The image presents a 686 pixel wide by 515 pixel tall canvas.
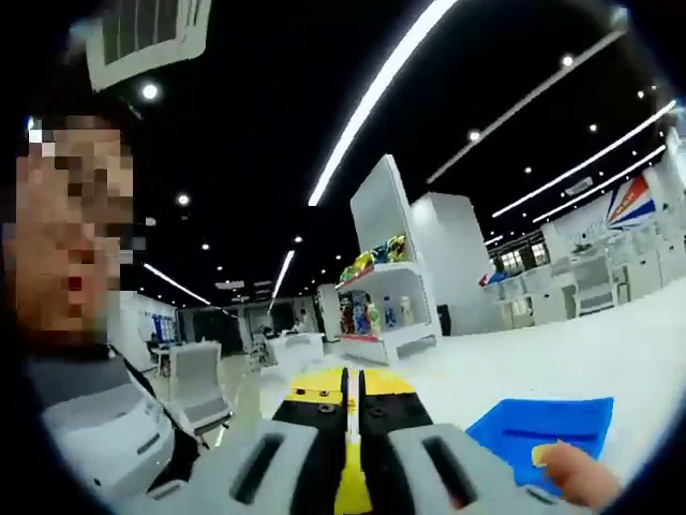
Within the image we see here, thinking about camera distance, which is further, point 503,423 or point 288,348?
point 288,348

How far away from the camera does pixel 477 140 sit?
7.433 ft

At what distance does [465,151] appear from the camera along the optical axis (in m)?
2.517

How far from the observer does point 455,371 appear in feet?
2.316

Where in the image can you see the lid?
[351, 482]

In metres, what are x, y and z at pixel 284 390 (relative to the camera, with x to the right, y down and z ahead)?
(-0.333, 0.625, 0.908)

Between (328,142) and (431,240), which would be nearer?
(328,142)

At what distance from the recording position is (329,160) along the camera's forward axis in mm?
2177

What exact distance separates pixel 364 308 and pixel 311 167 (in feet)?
6.860

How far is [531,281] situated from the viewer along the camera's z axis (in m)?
1.965

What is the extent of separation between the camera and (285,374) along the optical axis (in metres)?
1.036

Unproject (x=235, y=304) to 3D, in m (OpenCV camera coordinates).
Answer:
(-3.508, 1.345, 5.902)

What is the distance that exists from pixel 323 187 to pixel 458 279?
84.64 inches

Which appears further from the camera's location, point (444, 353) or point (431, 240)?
point (431, 240)

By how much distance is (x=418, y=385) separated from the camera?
0.687 m

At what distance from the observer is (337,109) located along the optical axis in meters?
1.917

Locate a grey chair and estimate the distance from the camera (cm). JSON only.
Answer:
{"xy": [198, 388], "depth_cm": 101.3}

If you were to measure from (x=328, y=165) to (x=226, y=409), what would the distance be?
239.4 centimetres

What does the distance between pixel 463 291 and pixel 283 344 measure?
8.354 ft
